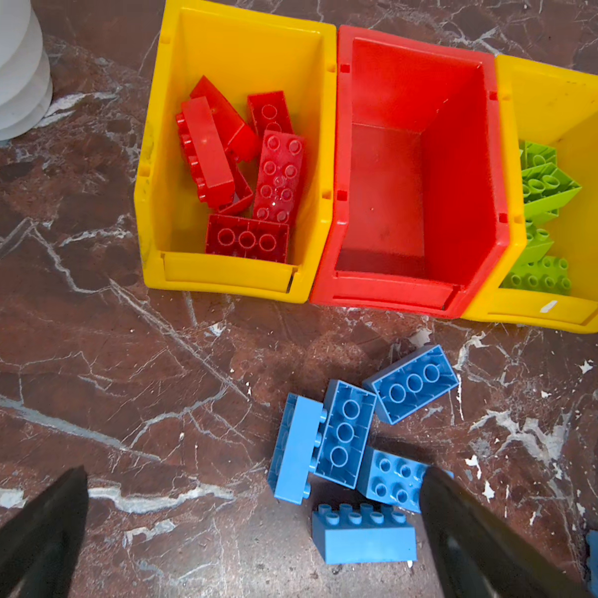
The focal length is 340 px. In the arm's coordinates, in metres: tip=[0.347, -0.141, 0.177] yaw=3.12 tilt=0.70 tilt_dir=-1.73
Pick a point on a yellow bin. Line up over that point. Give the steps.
Yellow bin: at (256, 53)
Where the gripper would land: (223, 422)
Gap right in the picture ≈ 0.018 m
Gap up in the picture ≈ 0.252 m
Picture right, in the arm's axes = (cos(yaw), sin(yaw)) = (cos(3.12), sin(3.12)) = (-1.000, 0.022)
Picture up, in the arm's axes = (-sin(yaw), cos(yaw)) = (-0.022, -1.000)
Move = gap right × picture right + gap up × picture up = 0.018 × (-1.000, 0.022) + 0.252 × (-0.022, -1.000) = (-0.024, -0.252) m
Goal = tip + move = (0.347, -0.141) + (-0.024, -0.252) = (0.323, -0.393) m
Distance to move = √((-0.024)² + (-0.252)²) = 0.253 m
Lined up before the move (within 0.02 m)? 0.253 ≥ 0.02, so no
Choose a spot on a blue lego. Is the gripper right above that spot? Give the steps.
Blue lego: at (369, 536)
Where the gripper would land: (223, 422)
Gap right in the picture ≈ 0.097 m
Gap up in the picture ≈ -0.067 m
Picture right, in the arm's axes = (cos(yaw), sin(yaw)) = (cos(3.12), sin(3.12)) = (-1.000, 0.022)
Picture up, in the arm's axes = (-sin(yaw), cos(yaw)) = (-0.022, -1.000)
Move = gap right × picture right + gap up × picture up = 0.097 × (-1.000, 0.022) + (-0.067) × (-0.022, -1.000) = (-0.096, 0.069) m
Goal = tip + move = (0.347, -0.141) + (-0.096, 0.069) = (0.251, -0.072) m
Distance to move = √((-0.096)² + 0.069²) = 0.118 m
Lined up (within 0.02 m)? 0.118 ≥ 0.02, so no
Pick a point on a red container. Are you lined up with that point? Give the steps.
Red container: at (419, 237)
Where the gripper would land: (223, 422)
Gap right in the picture ≈ 0.174 m
Gap up in the picture ≈ 0.146 m
Picture right, in the arm's axes = (cos(yaw), sin(yaw)) = (cos(3.12), sin(3.12)) = (-1.000, 0.022)
Picture up, in the arm's axes = (-sin(yaw), cos(yaw)) = (-0.022, -1.000)
Move = gap right × picture right + gap up × picture up = 0.174 × (-1.000, 0.022) + 0.146 × (-0.022, -1.000) = (-0.177, -0.142) m
Goal = tip + move = (0.347, -0.141) + (-0.177, -0.142) = (0.170, -0.283) m
Distance to move = √((-0.177)² + (-0.142)²) = 0.227 m
Lined up (within 0.02 m)? 0.227 ≥ 0.02, so no
